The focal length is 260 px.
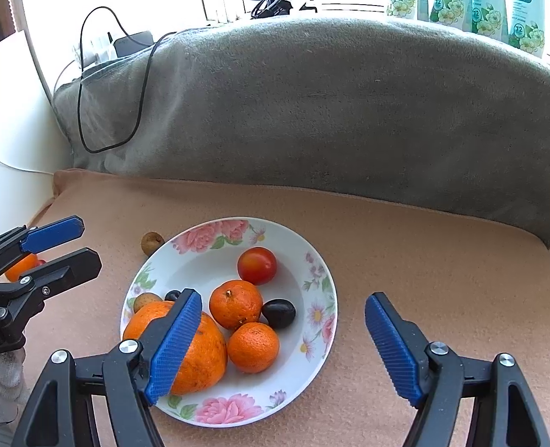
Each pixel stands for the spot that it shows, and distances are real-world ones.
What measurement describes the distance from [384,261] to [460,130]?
0.132 m

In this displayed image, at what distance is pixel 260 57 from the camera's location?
180mm

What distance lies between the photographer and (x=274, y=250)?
223 millimetres

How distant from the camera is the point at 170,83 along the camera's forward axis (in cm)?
22.8

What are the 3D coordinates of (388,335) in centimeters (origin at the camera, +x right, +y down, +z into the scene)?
(4.1, 4.1, 8.3)

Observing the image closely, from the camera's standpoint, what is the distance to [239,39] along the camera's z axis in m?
0.177

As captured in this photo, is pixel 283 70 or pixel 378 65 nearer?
pixel 378 65

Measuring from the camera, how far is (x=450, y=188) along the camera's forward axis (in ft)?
0.675

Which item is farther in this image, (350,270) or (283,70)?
(350,270)

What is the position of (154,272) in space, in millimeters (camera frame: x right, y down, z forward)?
(-113, 46, 222)

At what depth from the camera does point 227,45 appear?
0.598 ft

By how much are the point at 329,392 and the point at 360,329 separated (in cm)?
5.4

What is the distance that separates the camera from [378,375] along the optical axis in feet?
0.507

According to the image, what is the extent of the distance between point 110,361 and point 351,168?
234mm

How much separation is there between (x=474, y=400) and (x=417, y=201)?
0.195 meters

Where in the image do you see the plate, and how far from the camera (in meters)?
(212, 264), 0.236 meters

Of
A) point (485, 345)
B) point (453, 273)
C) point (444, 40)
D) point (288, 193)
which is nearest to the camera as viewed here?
point (444, 40)

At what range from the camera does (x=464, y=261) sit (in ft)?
0.635
